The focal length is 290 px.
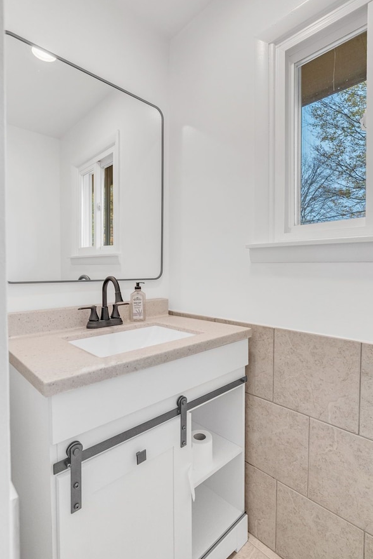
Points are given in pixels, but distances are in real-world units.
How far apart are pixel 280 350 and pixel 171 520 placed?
0.69 m

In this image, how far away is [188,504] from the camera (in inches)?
39.2

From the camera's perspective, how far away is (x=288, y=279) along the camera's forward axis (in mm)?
1165

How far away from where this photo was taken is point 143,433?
0.86 meters

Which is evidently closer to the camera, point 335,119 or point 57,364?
point 57,364

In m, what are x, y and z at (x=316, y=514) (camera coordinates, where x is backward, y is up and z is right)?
(-1.08, -0.87, 0.48)

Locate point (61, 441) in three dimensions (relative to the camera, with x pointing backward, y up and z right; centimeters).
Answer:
(-69, -39, -30)

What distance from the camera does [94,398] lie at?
2.46 ft

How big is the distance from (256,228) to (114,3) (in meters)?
1.27

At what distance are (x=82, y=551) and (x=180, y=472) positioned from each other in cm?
34

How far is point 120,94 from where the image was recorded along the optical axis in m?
1.44

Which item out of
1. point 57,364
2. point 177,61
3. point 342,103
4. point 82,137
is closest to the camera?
point 57,364

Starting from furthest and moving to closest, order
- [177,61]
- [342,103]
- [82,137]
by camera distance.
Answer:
[177,61], [82,137], [342,103]

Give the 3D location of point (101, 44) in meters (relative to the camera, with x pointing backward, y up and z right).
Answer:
(-1.37, 1.09, -0.40)

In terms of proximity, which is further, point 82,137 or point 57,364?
point 82,137

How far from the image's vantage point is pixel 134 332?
4.41 ft

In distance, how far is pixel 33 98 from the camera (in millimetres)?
1187

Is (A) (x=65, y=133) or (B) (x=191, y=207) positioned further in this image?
(B) (x=191, y=207)

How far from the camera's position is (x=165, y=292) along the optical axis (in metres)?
1.70

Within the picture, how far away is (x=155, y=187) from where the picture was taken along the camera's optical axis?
1.64 m

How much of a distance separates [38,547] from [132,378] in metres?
0.49

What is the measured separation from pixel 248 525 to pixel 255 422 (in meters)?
0.47

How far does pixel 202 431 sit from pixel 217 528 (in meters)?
0.36
